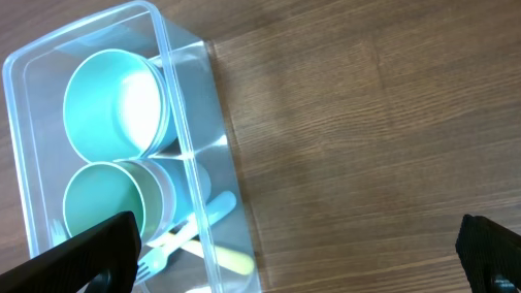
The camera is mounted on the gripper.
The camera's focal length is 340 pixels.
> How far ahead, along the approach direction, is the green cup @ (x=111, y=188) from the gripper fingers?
15.8 cm
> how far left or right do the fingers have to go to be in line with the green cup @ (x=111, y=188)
left by 17.0 cm
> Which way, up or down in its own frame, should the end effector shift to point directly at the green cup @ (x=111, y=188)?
down
